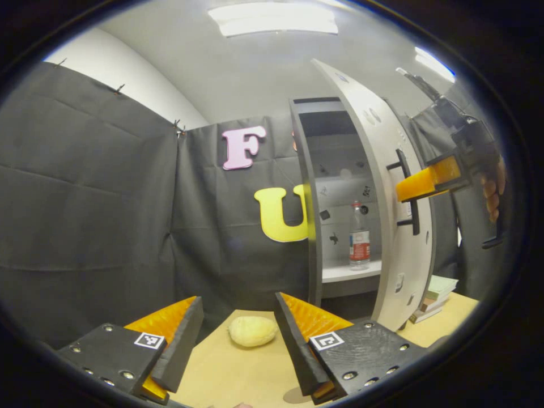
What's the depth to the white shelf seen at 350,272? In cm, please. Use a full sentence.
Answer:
Looking through the camera, the white shelf seen at 350,272 is about 44.6 cm away.
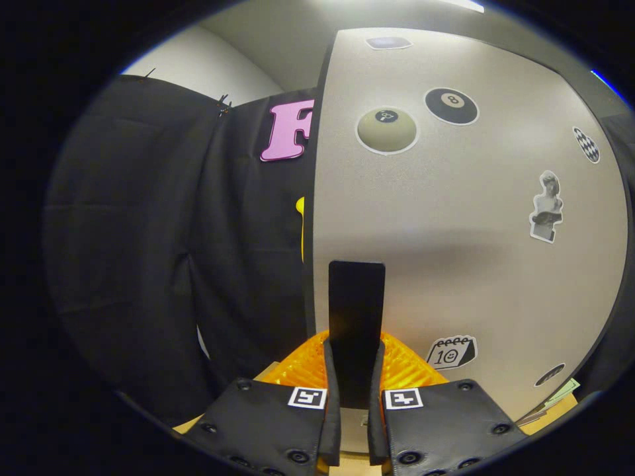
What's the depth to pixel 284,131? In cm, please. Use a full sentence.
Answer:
Looking through the camera, pixel 284,131 is about 65.7 cm away.
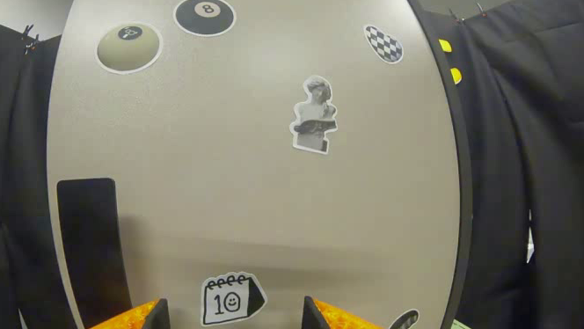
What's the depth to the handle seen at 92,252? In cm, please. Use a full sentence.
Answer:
Looking through the camera, the handle seen at 92,252 is about 11.9 cm away.
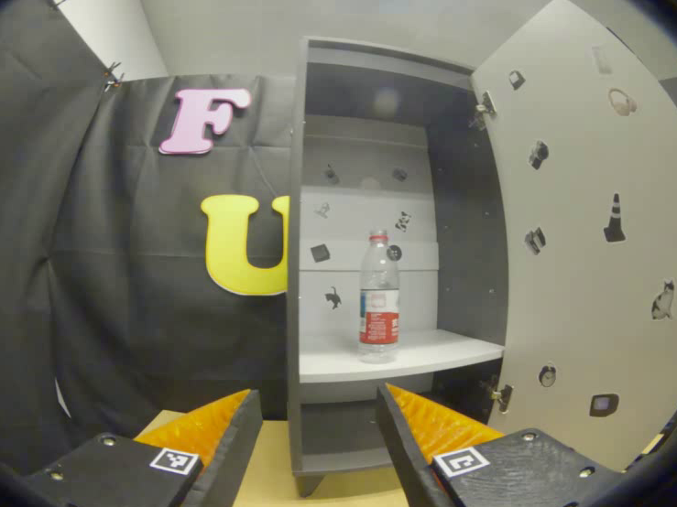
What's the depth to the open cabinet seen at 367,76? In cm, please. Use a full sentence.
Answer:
Looking through the camera, the open cabinet seen at 367,76 is about 47.3 cm away.
